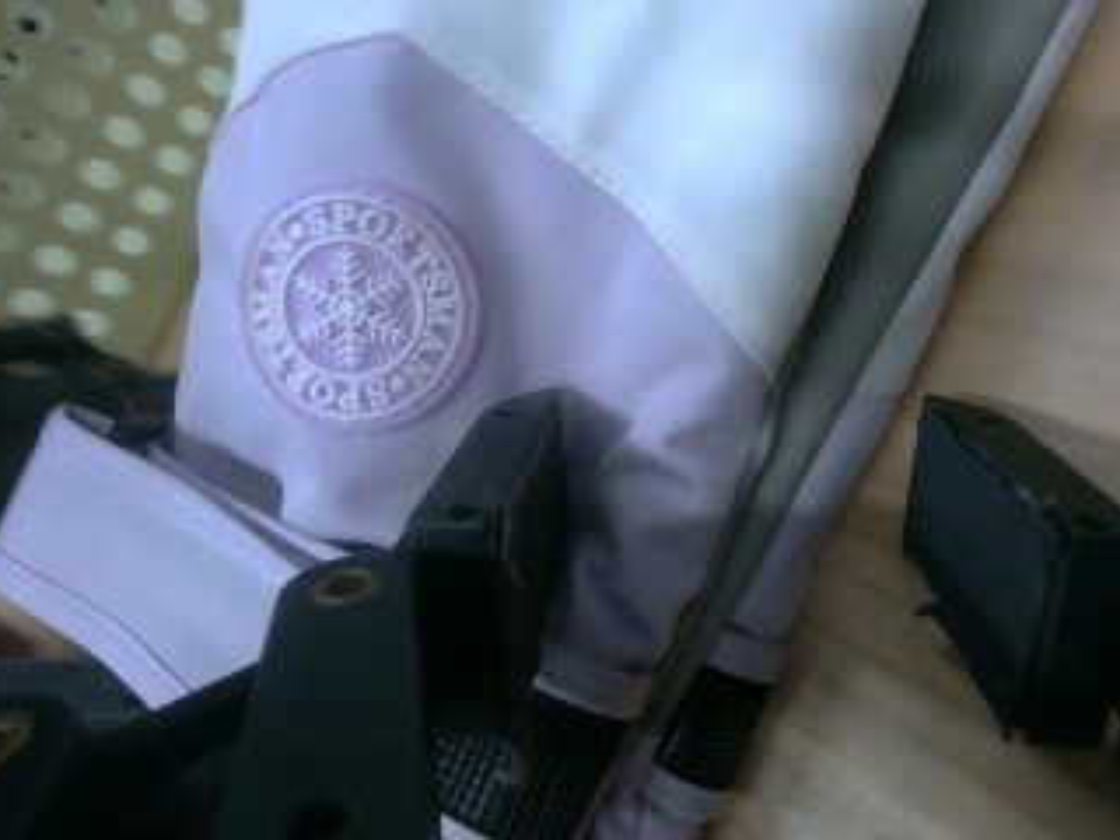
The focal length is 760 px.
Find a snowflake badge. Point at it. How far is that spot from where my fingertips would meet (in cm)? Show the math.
Where the fingertips would meet: pixel (723, 463), depth ≈ 11.2 cm
Snowflake badge: pixel (358, 306), depth ≈ 9.4 cm
Ahead = object depth − fingertip depth = 9.4 − 11.2 = -1.8 cm
Right of the fingertips ≈ -4.7 cm
Down from the fingertips ≈ -2.1 cm
Total distance = √(ahead² + right² + down²) = √((-1.8)² + (-4.7)² + (-2.1)²) = 5.5 cm
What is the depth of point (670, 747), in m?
0.10
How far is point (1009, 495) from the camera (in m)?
0.07
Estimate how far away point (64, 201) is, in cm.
22.8
